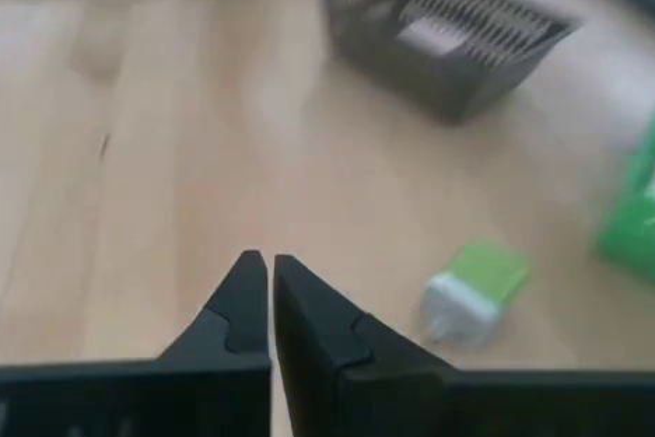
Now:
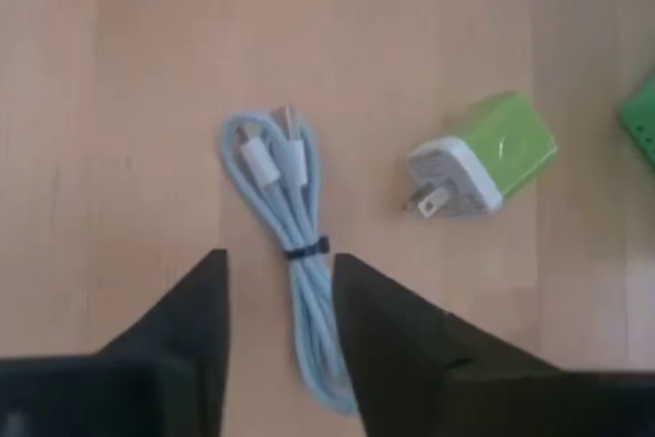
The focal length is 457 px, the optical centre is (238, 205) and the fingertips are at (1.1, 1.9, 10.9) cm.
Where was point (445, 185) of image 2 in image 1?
[444, 313]
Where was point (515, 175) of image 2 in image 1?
[500, 289]
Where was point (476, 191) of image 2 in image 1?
[470, 310]
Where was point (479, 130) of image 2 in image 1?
[458, 263]
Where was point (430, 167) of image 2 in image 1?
[432, 304]
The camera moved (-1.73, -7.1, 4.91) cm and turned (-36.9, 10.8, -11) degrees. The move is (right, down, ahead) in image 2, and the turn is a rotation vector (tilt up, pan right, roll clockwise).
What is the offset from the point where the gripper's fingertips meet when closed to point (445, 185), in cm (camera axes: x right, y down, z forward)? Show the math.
Match in image 1: (444, 313)
Lens distortion: small
With the camera's turn undone = (444, 313) rotated by (36.9, -10.8, 11) degrees = (356, 39)
Shift in y = 39 - 185 = -146 px
Pixels from centre = 39 - 205 = -166 px
Depth = (focal length * move down - pixels from centre * move ahead) / shift = (457 * (-7.1) - (-166) * 4.91) / (-146) = (-3244.7 - (-815.06)) / (-146) = -2429.64 / (-146) = 16.6 cm
Right of the camera = (x - centre x) * depth / focal length = (445 - 238) * 16.6 / 457 = 7.5 cm
Down from the camera = (y - centre y) * depth / focal length = (185 - 205) * 16.6 / 457 = -0.7 cm
Offset = (right, down, depth) - fingertips = (7.5, -0.7, 16.6) - (1.1, 1.9, 10.9) = (6.4, -2.6, 5.7) cm
Between the fingers? no
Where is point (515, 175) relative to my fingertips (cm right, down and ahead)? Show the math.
Match in image 1: (500, 289)
Lens distortion: small
With the camera's turn undone = (500, 289) rotated by (36.9, -10.8, 11) degrees = (415, 27)
Shift in y = 27 - 175 = -148 px
Pixels from centre = 27 - 205 = -178 px
Depth = (focal length * move down - pixels from centre * move ahead) / shift = (457 * (-7.1) - (-178) * 4.91) / (-148) = (-3244.7 - (-873.98)) / (-148) = -2370.72 / (-148) = 16.0 cm
Right of the camera = (x - centre x) * depth / focal length = (515 - 238) * 16.0 / 457 = 9.7 cm
Down from the camera = (y - centre y) * depth / focal length = (175 - 205) * 16.0 / 457 = -1.1 cm
Offset = (right, down, depth) - fingertips = (9.7, -1.1, 16.0) - (1.1, 1.9, 10.9) = (8.6, -3.0, 5.1) cm
Between the fingers? no
